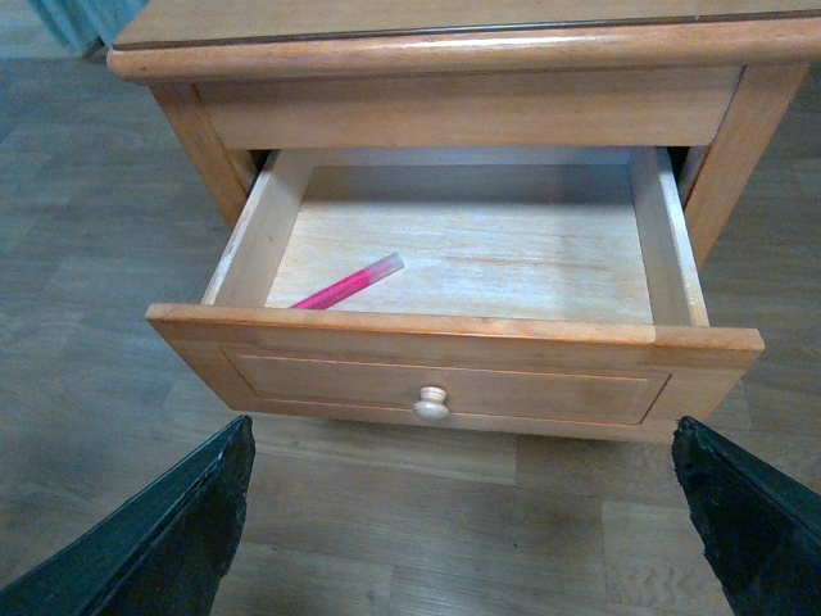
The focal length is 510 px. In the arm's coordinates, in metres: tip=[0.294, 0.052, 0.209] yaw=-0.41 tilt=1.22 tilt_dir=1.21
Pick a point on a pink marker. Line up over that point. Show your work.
Pink marker: at (348, 281)
Spot straight below the gripper: below the picture
Gap right in the picture ~ -0.094 m
Gap up in the picture ~ 0.260 m
Picture right, in the arm's axes = (cos(yaw), sin(yaw)) = (cos(-0.41), sin(-0.41)) = (0.917, -0.399)
Picture up, in the arm's axes = (-sin(yaw), cos(yaw)) = (0.399, 0.917)
Move = gap right * picture right + gap up * picture up = -0.094 * (0.917, -0.399) + 0.260 * (0.399, 0.917) = (0.018, 0.276) m
New position = tip + move = (0.294, 0.052) + (0.018, 0.276) = (0.312, 0.328) m
Distance to move = sqrt(0.018**2 + 0.276**2) = 0.277 m
Lined up before the move (within 0.02 m)? 0.277 >= 0.02, so no
